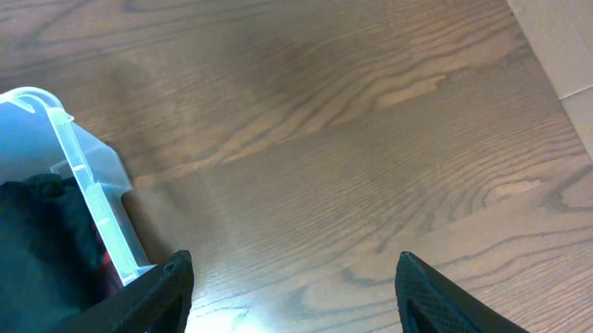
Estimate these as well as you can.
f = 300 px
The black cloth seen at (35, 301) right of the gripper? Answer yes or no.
no
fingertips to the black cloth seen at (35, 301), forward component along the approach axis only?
106 millimetres
